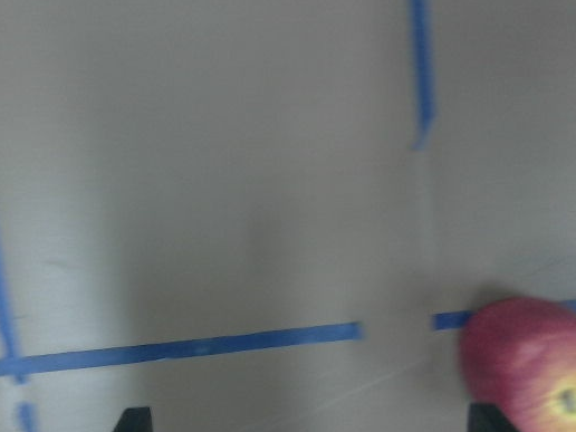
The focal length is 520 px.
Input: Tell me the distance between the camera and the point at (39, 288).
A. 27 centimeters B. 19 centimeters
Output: A
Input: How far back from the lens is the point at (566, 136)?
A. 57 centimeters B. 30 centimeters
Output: B
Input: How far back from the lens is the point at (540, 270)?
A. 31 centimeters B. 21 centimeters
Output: A
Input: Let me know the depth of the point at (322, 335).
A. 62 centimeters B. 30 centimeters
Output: B
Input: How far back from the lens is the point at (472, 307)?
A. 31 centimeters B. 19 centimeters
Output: A
